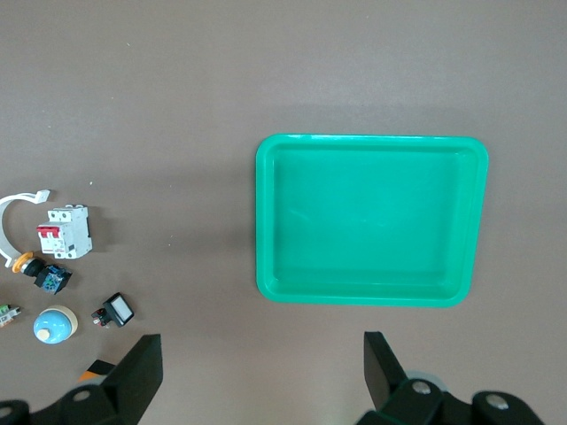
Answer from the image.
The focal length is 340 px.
How long is a straight line from the fingertips to the green tray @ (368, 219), in meters? Just the number.

0.405

